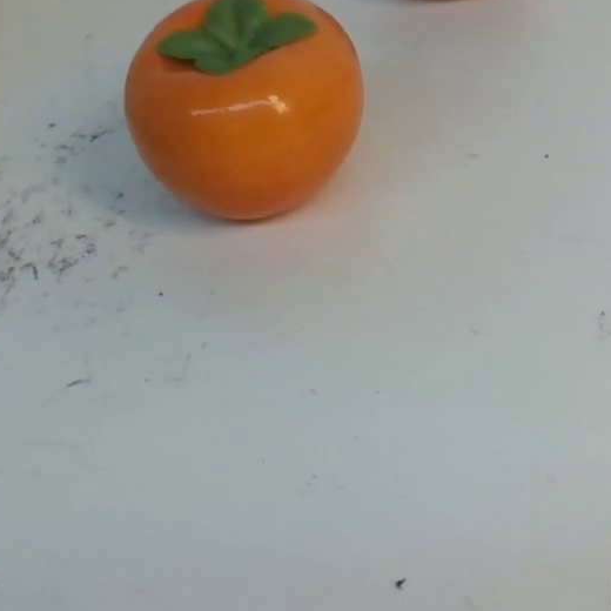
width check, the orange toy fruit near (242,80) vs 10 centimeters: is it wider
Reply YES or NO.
NO
